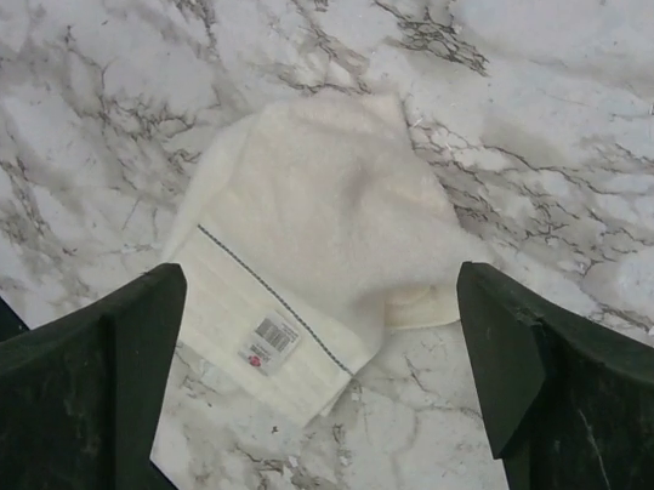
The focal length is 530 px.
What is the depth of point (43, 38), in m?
0.440
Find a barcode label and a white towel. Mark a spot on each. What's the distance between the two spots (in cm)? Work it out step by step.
Barcode label: at (272, 340), depth ≈ 35.6 cm
White towel: at (314, 166), depth ≈ 32.4 cm
Gap across the image ≈ 11.9 cm
Depth gap = 35.6 - 32.4 = 3.2 cm
Total distance = √(gap across the image² + depth gap²) = √(11.9² + 3.2²) = 12.3 cm
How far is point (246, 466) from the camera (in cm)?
38.1
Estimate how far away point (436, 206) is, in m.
0.330
